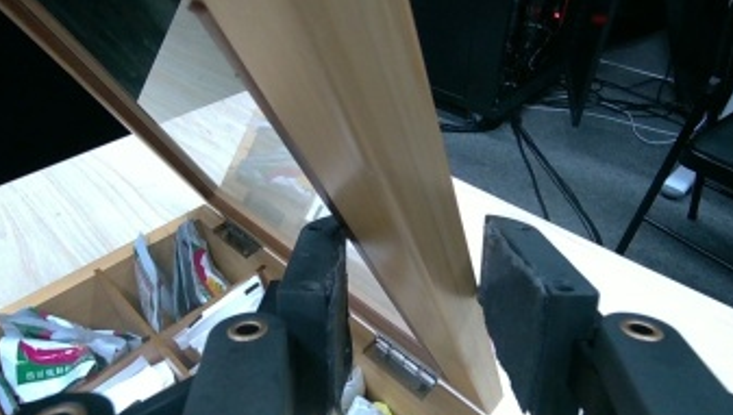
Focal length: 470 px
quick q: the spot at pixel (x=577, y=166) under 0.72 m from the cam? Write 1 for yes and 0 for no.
0
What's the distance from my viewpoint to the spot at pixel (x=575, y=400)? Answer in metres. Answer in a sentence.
From the lens, the spot at pixel (x=575, y=400) is about 0.07 m away.
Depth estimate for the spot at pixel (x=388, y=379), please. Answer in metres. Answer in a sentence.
From where the picture was taken, the spot at pixel (x=388, y=379) is about 0.23 m away.
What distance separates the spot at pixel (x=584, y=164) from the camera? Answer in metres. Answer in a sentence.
The camera sees the spot at pixel (x=584, y=164) at a depth of 1.64 m.
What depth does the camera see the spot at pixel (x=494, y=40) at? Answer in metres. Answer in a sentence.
The distance from the camera to the spot at pixel (x=494, y=40) is 1.58 m.
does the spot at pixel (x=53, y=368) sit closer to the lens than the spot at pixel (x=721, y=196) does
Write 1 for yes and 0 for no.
1
